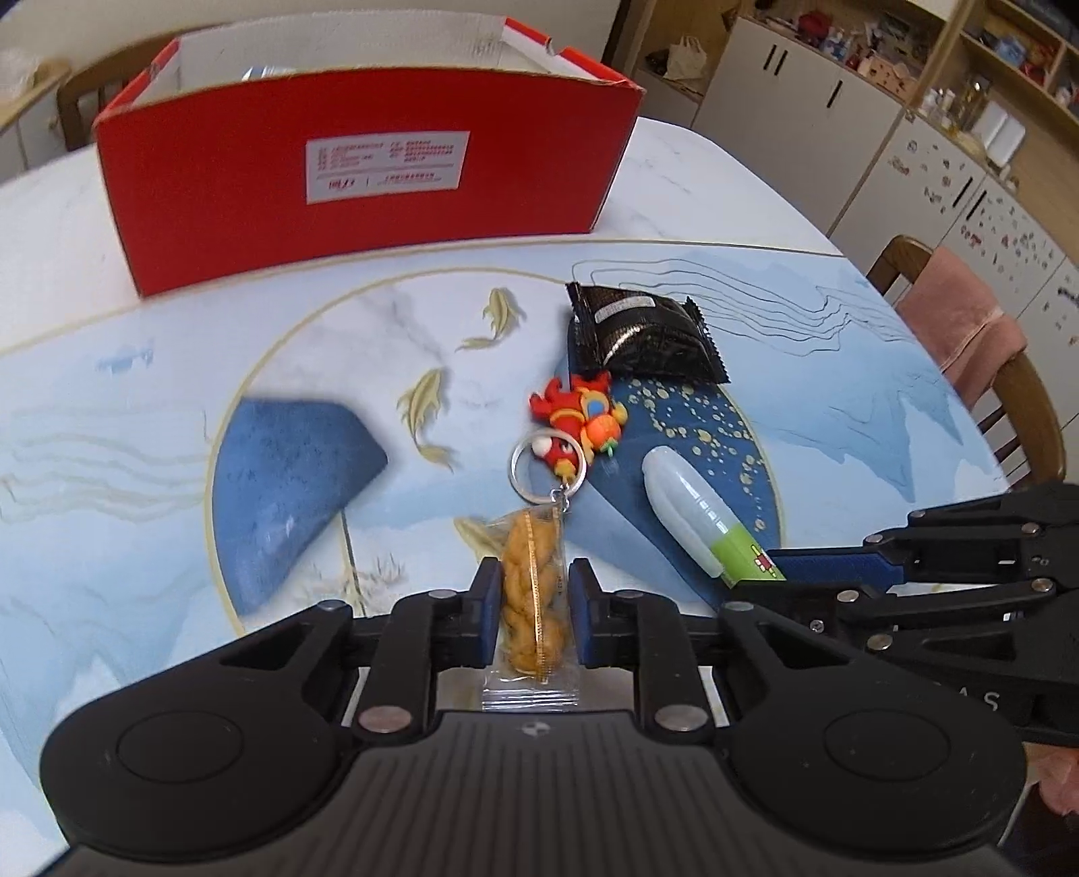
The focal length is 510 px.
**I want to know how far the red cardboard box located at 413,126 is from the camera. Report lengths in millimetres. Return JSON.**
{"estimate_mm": 196}

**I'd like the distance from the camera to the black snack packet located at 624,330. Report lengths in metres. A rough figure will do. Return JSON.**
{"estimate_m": 0.22}

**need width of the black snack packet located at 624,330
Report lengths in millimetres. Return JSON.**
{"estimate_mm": 39}

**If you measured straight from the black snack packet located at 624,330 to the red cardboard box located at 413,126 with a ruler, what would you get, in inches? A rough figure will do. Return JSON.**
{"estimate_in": 5}

